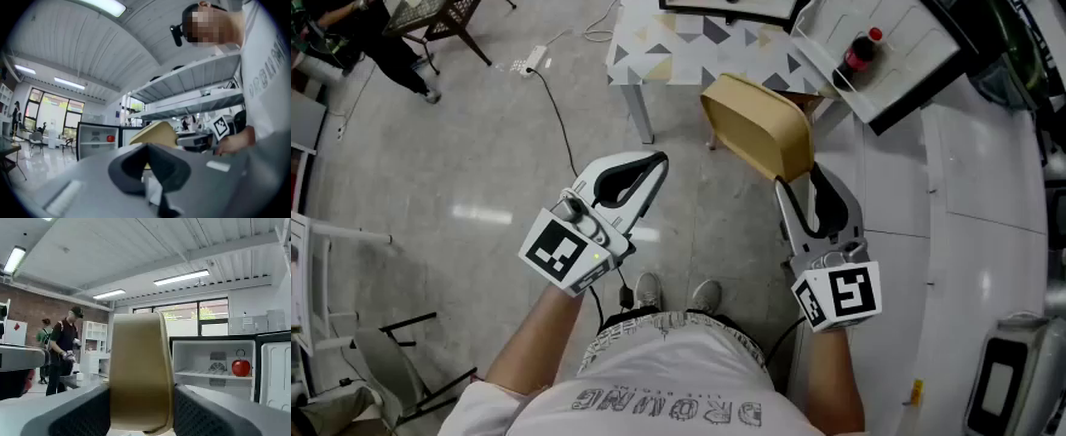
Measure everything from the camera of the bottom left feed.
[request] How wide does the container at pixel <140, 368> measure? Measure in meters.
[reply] 0.042 meters
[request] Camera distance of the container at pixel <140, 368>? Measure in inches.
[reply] 3.9 inches
